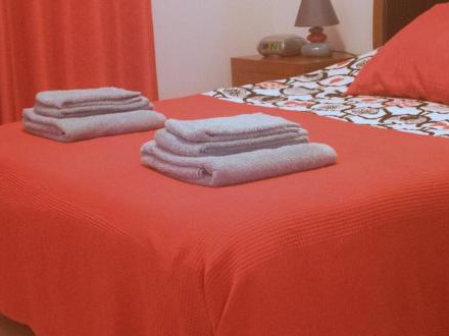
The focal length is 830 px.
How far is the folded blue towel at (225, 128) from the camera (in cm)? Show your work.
Edges: (161, 131), (291, 121)
Real span ≈ 31.0 cm
Span in the image = √((291 − 161)² + (131 − 121)²) = 130 px
Distance from the camera = focal length × real span ÷ span in the image = 830 × 31.0 ÷ 130 = 197.9 cm
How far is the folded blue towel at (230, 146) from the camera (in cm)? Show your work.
Edges: (152, 138), (308, 141)
Real span ≈ 36.6 cm
Span in the image = √((308 − 152)² + (141 − 138)²) = 156 px
Distance from the camera = focal length × real span ÷ span in the image = 830 × 36.6 ÷ 156 = 194.7 cm
